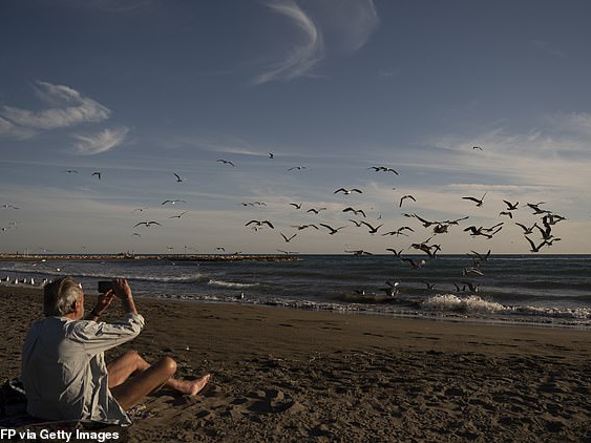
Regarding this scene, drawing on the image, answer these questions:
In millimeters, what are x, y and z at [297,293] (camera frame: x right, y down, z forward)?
(108, 3540, 24720)

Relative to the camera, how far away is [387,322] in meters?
13.9

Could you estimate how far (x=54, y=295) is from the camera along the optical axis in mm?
3704

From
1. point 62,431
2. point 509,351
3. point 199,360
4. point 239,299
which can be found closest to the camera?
point 62,431

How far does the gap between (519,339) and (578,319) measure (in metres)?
6.35

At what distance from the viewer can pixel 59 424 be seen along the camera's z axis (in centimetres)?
380

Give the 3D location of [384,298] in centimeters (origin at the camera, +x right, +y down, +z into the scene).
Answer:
(389, 337, 2188)

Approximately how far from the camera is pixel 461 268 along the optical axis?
51.8 meters

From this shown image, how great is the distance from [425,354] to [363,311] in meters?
8.92

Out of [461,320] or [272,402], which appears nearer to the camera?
[272,402]

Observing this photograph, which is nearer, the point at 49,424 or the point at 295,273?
the point at 49,424

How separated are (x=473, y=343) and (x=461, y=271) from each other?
117 feet

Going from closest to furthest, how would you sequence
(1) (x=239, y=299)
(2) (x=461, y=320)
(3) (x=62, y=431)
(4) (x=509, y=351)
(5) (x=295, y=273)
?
(3) (x=62, y=431) → (4) (x=509, y=351) → (2) (x=461, y=320) → (1) (x=239, y=299) → (5) (x=295, y=273)

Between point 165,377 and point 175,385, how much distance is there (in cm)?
52

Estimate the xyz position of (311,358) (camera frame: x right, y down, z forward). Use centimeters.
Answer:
(25, 216, 794)

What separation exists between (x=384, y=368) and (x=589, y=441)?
304cm

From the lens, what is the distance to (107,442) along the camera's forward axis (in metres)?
4.02

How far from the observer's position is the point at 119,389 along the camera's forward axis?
432 centimetres

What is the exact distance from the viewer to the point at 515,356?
847 cm

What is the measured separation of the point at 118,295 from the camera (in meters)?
3.99

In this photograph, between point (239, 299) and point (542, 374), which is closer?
point (542, 374)

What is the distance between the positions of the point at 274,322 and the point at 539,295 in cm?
1630

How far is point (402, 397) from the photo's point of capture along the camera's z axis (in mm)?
5527
